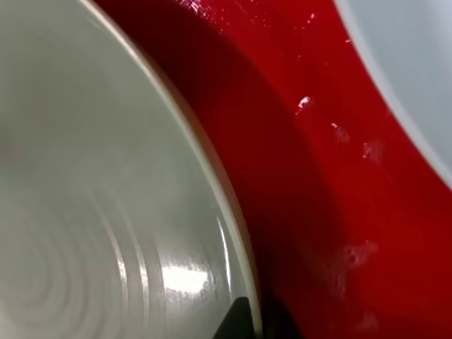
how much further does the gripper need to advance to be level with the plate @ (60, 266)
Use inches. 0.9
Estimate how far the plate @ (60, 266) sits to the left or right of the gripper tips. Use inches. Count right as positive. -2.3
